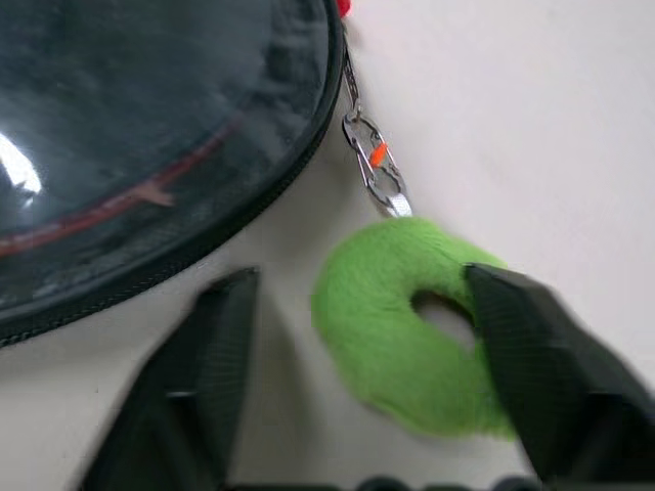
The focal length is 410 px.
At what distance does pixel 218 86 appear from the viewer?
10.9 cm

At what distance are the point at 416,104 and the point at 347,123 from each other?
0.029 m

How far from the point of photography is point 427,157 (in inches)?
5.18

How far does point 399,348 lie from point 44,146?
0.315ft

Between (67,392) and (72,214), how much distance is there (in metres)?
0.038

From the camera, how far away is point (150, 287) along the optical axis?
3.62 inches

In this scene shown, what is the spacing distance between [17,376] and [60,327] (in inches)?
0.49

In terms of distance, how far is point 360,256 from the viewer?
0.348 feet

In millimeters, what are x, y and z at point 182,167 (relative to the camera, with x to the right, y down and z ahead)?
(-34, -19, 97)

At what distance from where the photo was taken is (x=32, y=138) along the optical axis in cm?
9.6

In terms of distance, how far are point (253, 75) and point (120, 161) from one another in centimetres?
4.3

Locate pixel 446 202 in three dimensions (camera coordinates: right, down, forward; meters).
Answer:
(0.039, -0.014, 0.127)

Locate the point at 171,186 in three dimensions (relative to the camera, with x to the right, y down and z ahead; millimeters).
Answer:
(-35, -14, 94)

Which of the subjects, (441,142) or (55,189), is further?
(441,142)

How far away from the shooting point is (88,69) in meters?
0.106

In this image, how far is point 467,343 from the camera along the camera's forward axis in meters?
0.103

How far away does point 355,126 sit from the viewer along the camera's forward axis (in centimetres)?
12.8

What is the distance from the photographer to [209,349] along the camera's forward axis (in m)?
0.068

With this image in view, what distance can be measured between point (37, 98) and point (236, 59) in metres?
0.052
